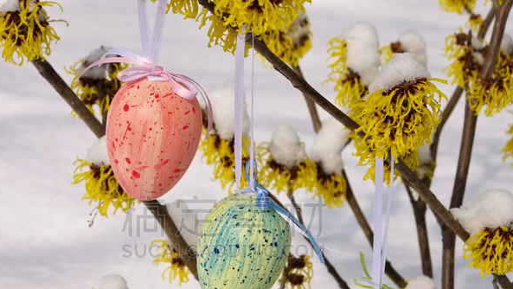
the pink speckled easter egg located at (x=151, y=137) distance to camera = 34.9 cm.
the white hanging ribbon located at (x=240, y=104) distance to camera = 33.4 cm.
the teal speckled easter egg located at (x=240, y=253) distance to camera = 34.1 cm.
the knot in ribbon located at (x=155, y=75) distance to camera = 34.9 cm.
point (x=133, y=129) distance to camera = 34.9 cm.
